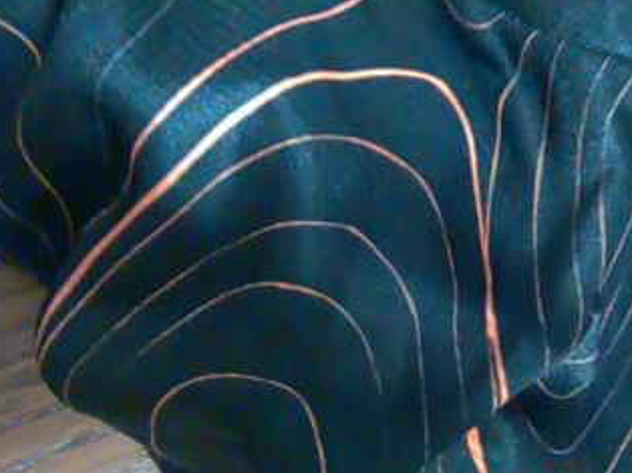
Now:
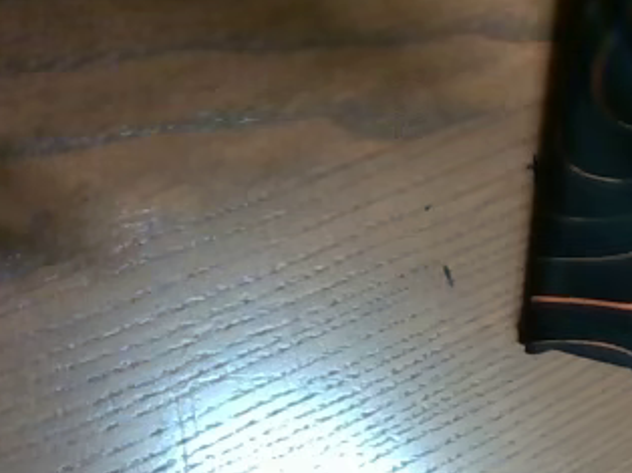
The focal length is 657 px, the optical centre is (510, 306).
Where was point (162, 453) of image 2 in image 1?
out of view
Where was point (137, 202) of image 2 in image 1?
out of view
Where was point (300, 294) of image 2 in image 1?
out of view
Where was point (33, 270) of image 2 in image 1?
out of view
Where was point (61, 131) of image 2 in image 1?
out of view
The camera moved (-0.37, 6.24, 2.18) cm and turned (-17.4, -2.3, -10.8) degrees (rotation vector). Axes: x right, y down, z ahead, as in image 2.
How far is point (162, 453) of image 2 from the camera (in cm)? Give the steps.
In image 1: out of view, so can't triangulate
Estimated depth ≈ 14.7 cm
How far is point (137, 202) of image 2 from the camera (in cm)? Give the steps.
In image 1: out of view, so can't triangulate
Estimated depth ≈ 13.3 cm
